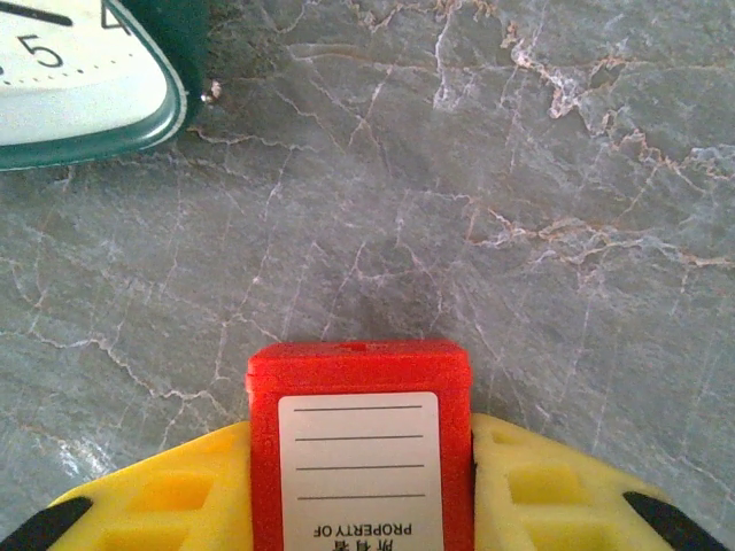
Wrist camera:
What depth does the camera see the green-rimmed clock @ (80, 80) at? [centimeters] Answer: 7.8cm or so.
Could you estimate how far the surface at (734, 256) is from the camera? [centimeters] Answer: Depth: 9.3cm.
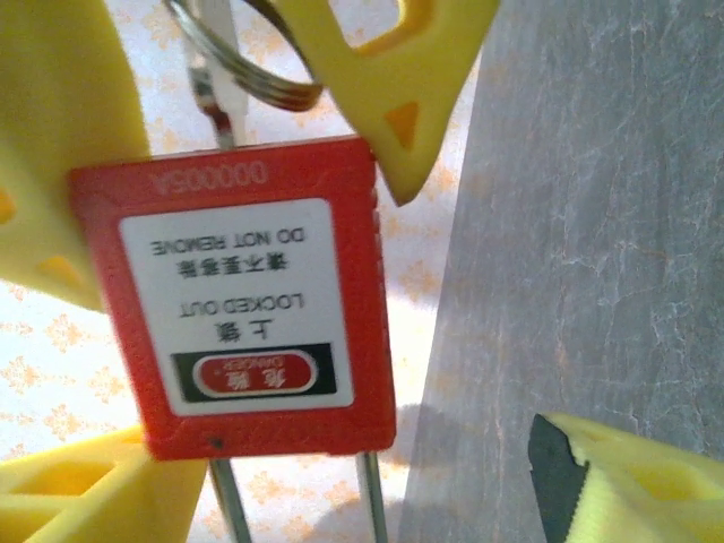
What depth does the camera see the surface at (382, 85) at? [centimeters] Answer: 4.8cm or so.
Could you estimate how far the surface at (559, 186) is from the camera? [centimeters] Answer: Depth: 31.4cm.
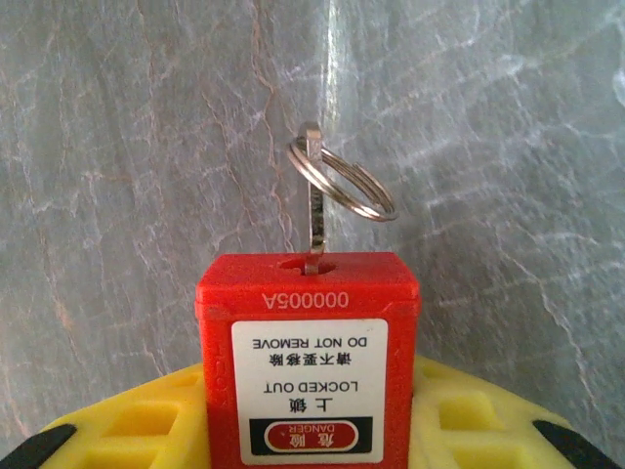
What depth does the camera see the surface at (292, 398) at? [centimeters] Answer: 6.8cm or so.
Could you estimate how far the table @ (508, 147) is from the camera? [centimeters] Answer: Depth: 9.0cm.
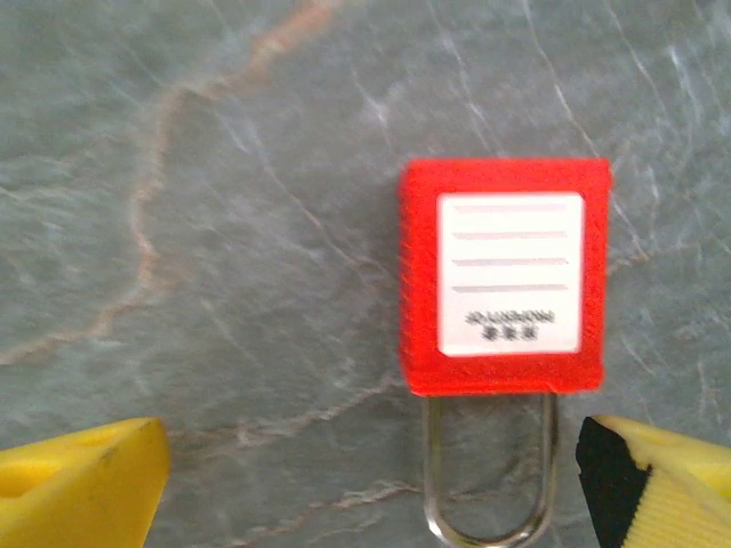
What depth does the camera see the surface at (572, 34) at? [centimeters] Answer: 9.9cm or so.
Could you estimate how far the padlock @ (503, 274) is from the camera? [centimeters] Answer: Depth: 8.4cm.
